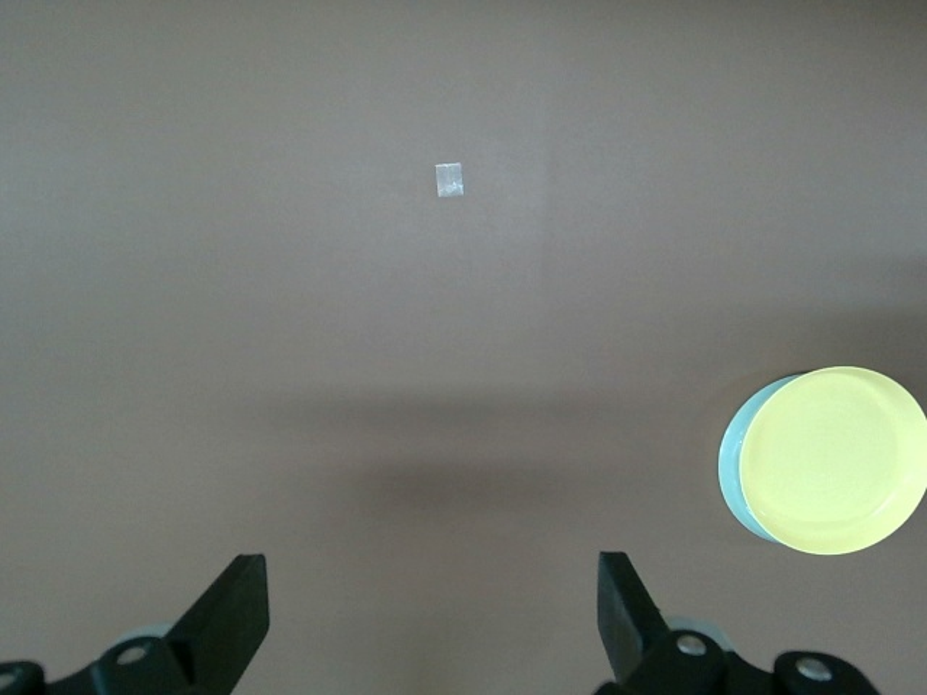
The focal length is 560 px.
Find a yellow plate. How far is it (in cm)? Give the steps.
Position in the image: (835, 448)
Edges: (833, 368), (833, 553)
Size in the image = 553 - 368 = 185 px
True size ~ 18.4 cm
Distance from the camera = focal length * true size / size in the image = 560 * 18.4 / 185 = 55.7 cm
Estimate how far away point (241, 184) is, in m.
0.52
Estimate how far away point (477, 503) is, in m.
0.56
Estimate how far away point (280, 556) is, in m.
0.57
